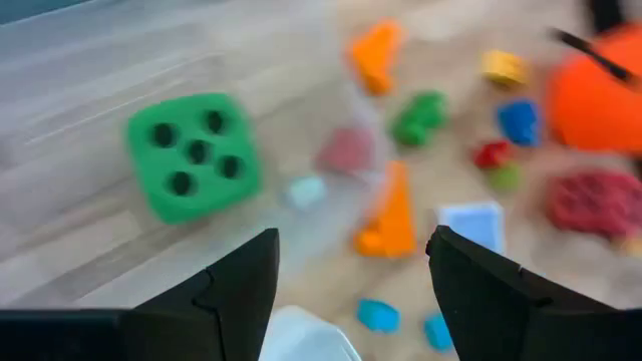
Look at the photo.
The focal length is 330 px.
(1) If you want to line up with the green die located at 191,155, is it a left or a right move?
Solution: Left.
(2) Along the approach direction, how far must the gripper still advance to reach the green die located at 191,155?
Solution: 111 mm.
